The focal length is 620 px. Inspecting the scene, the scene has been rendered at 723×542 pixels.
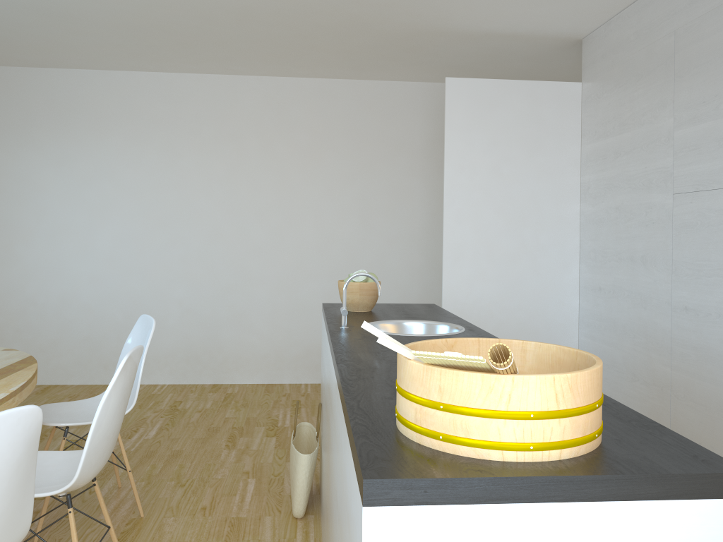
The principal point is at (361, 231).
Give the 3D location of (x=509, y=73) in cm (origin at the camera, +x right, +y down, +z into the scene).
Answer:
(125, -134, 526)

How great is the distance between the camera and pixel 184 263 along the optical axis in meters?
5.43

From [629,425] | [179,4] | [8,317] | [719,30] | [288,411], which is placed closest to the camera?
[629,425]

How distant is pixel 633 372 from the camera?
11.8 ft

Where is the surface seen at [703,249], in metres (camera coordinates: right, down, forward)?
(1.63, 0.09, 2.98)

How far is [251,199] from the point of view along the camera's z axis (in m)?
5.48

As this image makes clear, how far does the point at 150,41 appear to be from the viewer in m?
4.57

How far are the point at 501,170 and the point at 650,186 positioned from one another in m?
1.06

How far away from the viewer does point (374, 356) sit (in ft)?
6.09

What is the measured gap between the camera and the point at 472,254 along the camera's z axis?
14.0 feet

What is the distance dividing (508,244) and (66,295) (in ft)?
12.2

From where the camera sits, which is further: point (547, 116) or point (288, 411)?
point (288, 411)

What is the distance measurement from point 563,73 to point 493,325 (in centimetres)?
234

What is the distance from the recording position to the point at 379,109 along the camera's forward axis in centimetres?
558

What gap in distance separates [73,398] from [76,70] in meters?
2.73

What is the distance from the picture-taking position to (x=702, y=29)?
3014mm

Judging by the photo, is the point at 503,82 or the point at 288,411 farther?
the point at 288,411

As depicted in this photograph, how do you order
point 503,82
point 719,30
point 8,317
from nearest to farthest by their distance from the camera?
point 719,30, point 503,82, point 8,317

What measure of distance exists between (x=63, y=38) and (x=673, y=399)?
457 centimetres

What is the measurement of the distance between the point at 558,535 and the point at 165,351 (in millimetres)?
4931

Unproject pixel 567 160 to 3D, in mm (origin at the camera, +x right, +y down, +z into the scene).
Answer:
(1425, -492, 4327)

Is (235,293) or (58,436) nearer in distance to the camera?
(58,436)

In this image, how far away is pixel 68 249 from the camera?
210 inches
